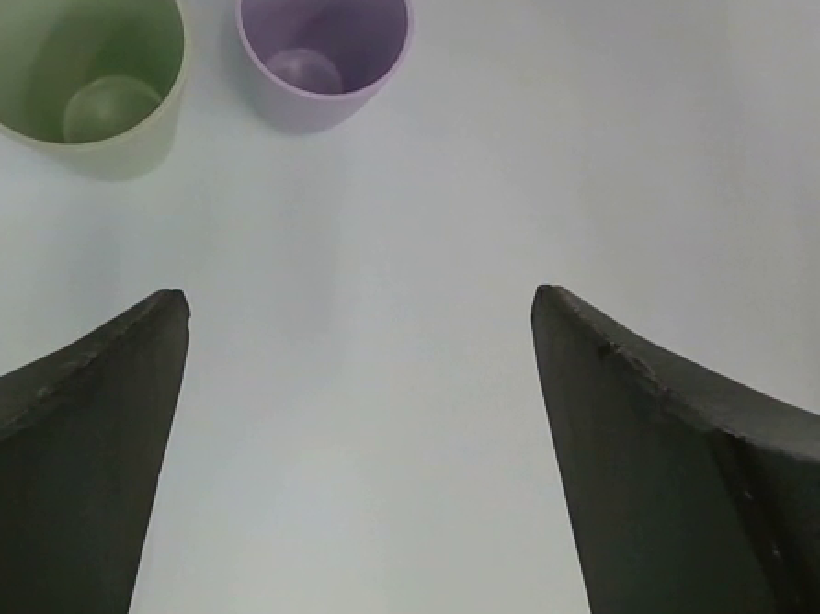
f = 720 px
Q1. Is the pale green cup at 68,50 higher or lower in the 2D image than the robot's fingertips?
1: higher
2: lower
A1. 1

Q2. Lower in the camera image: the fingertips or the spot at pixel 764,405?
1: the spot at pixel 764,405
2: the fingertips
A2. 1

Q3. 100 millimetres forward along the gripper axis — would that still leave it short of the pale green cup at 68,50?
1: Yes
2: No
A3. 1

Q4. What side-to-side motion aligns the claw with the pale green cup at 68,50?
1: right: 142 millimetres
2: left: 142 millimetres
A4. 2

